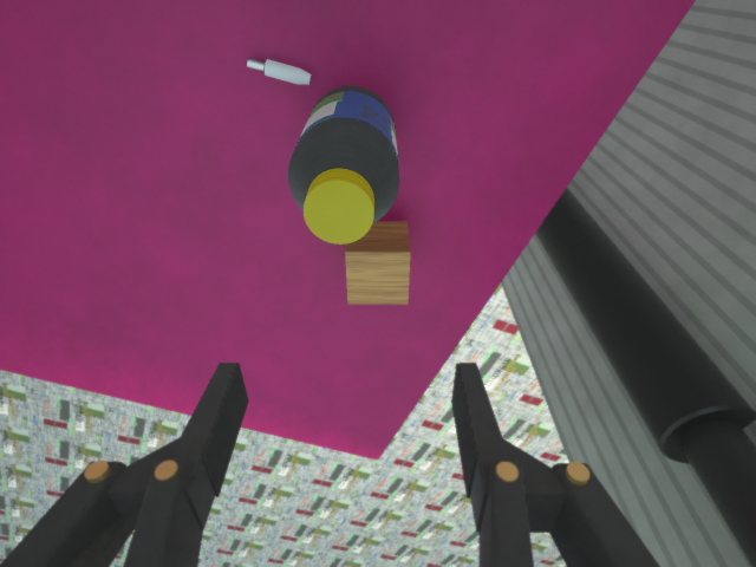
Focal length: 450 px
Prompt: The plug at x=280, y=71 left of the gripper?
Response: Yes.

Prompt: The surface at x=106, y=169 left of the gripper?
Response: Yes.

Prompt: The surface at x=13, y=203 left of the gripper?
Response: Yes.

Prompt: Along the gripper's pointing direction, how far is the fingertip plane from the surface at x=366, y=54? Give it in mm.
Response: Estimated 195 millimeters.

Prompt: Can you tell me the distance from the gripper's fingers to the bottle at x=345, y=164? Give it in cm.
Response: Around 10.3 centimeters to the bottle at x=345, y=164.

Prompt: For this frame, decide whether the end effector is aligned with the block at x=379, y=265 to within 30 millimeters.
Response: No.

